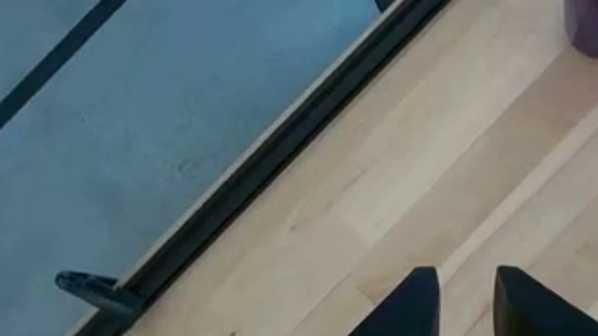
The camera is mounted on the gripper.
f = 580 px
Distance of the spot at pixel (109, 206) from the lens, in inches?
63.9
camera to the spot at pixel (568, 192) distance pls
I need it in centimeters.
39.3
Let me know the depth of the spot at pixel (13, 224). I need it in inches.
68.1
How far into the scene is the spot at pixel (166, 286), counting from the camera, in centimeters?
49.2
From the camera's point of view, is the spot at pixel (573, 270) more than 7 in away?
yes
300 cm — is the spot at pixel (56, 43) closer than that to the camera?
yes
